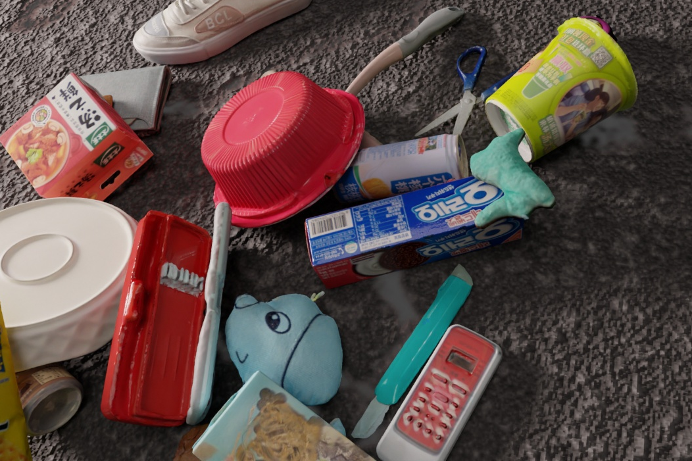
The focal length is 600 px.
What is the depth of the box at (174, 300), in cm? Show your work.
Edges: (177, 216), (151, 426)
Physical span ≈ 19.3 cm
Span in the image = √((177 - 151)² + (426 - 216)²) = 212 px
Depth = focal length × physical span / span in the image = 600 × 19.3 / 212 = 54.6 cm
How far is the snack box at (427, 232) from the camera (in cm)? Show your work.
Edges: (315, 272), (522, 219)
Physical span ≈ 20.8 cm
Span in the image = √((522 - 315)² + (272 - 219)²) = 214 px
Depth = focal length × physical span / span in the image = 600 × 20.8 / 214 = 58.3 cm
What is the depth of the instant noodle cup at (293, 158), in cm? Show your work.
Edges: (201, 144), (360, 144)
Physical span ≈ 16.5 cm
Span in the image = 360 - 201 = 159 px
Depth = focal length × physical span / span in the image = 600 × 16.5 / 159 = 62.3 cm
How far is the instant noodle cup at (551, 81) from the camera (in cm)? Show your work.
Edges: (490, 125), (623, 51)
Physical span ≈ 15.7 cm
Span in the image = √((623 - 490)² + (125 - 51)²) = 152 px
Depth = focal length × physical span / span in the image = 600 × 15.7 / 152 = 62.0 cm
